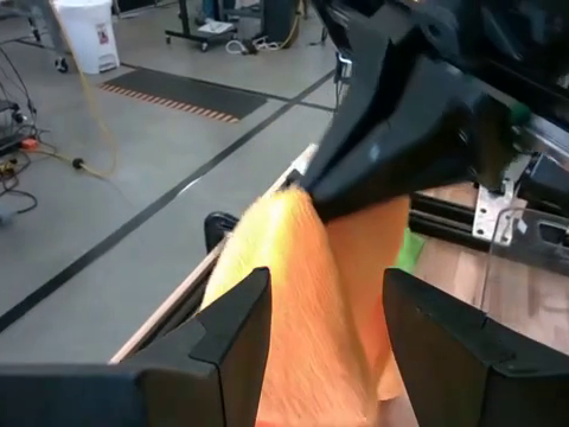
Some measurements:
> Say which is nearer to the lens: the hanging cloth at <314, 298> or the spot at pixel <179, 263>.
The hanging cloth at <314, 298>.
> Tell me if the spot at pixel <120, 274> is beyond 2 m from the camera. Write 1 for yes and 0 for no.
0
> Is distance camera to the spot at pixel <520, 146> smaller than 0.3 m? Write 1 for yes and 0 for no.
1
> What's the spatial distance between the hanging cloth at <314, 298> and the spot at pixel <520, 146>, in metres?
Roughly 0.09 m.
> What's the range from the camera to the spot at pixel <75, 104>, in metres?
Roughly 3.05 m.
